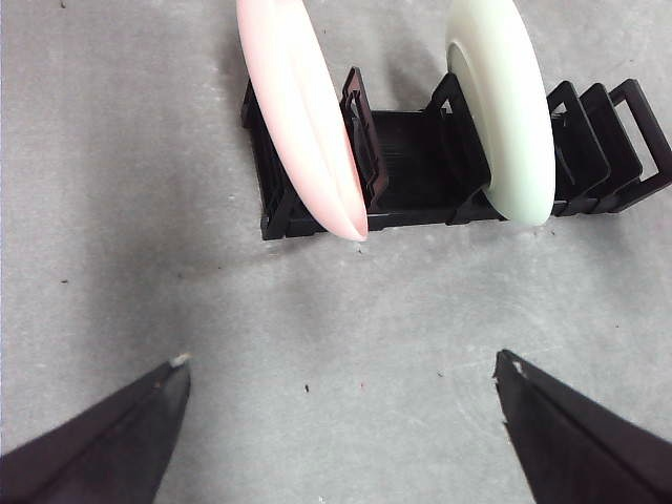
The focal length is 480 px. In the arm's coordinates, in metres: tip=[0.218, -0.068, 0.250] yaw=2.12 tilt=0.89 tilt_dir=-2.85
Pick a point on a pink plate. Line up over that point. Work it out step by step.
Pink plate: pixel (303, 116)
Spot straight below the gripper: (244, 454)
Error right in the picture: about -0.001 m
Error up in the picture: about 0.147 m
Picture right, in the arm's axes = (cos(yaw), sin(yaw)) = (cos(2.12), sin(2.12)) = (-0.522, 0.853)
Picture up, in the arm's axes = (-sin(yaw), cos(yaw)) = (-0.853, -0.522)
Move = error right * picture right + error up * picture up = -0.001 * (-0.522, 0.853) + 0.147 * (-0.853, -0.522) = (-0.125, -0.078) m
Goal = tip + move = (0.218, -0.068) + (-0.125, -0.078) = (0.093, -0.146) m
Distance to move = sqrt((-0.125)^2 + (-0.078)^2) = 0.147 m
Lined up before moving (within 0.02 m)? 0.147 >= 0.02, so no
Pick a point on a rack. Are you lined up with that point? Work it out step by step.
Rack: pixel (421, 156)
Spot straight below the gripper: (244, 454)
Error right in the picture: about 0.139 m
Error up in the picture: about 0.262 m
Picture right, in the arm's axes = (cos(yaw), sin(yaw)) = (cos(2.12), sin(2.12)) = (-0.522, 0.853)
Picture up, in the arm's axes = (-sin(yaw), cos(yaw)) = (-0.853, -0.522)
Move = error right * picture right + error up * picture up = 0.139 * (-0.522, 0.853) + 0.262 * (-0.853, -0.522) = (-0.296, -0.018) m
Goal = tip + move = (0.218, -0.068) + (-0.296, -0.018) = (-0.078, -0.086) m
Distance to move = sqrt((-0.296)^2 + (-0.018)^2) = 0.297 m
Lined up (within 0.02 m)? 0.297 >= 0.02, so no
